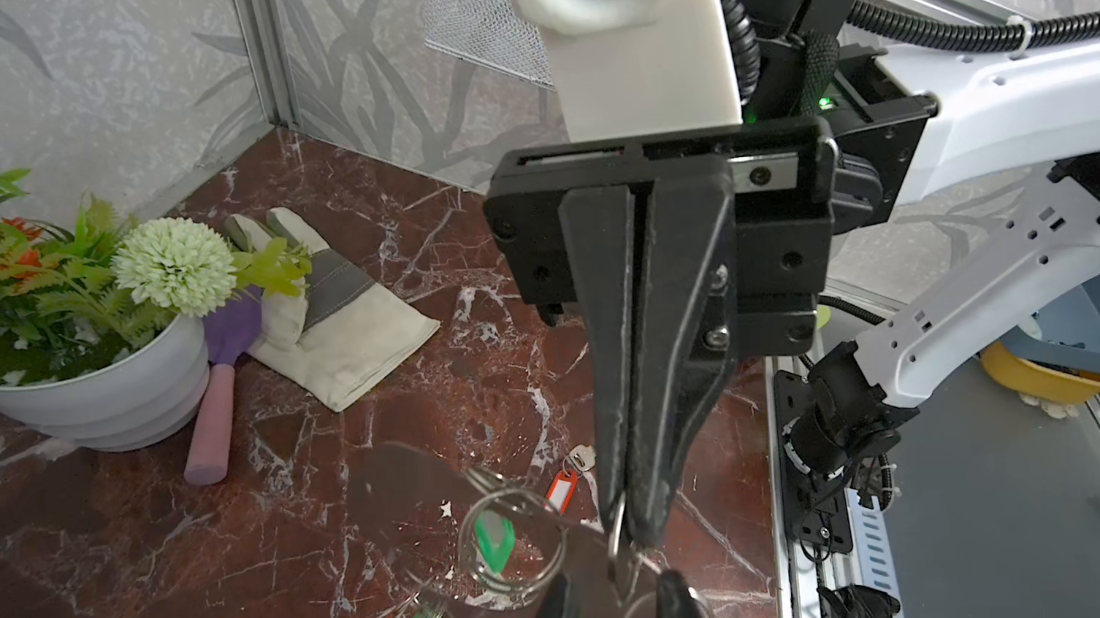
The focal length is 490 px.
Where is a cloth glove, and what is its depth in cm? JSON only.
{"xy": [337, 337], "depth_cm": 49.3}
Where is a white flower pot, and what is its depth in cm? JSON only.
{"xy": [112, 410], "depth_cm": 33.6}
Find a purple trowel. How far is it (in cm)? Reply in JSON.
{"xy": [234, 325], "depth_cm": 44.6}
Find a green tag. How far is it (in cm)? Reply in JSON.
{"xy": [492, 526], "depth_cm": 42.8}
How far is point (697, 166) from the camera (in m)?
0.13
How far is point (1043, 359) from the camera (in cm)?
66.3
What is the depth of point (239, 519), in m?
0.38
